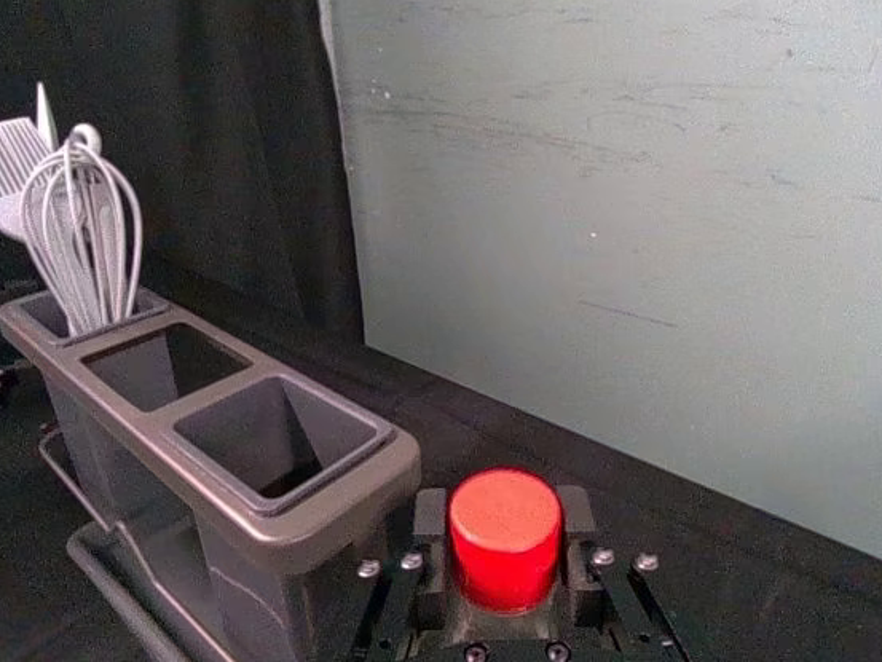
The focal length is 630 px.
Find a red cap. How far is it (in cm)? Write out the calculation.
Location: (503, 511)
Endpoints: (504, 469), (504, 611)
Apparent size = 611 − 469 = 142 px
Physical size ≈ 3.1 cm
Distance = focal length × physical size / apparent size = 630 × 3.1 / 142 = 13.8 cm
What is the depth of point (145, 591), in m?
0.331
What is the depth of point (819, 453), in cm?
66.6
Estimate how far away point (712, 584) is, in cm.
34.2
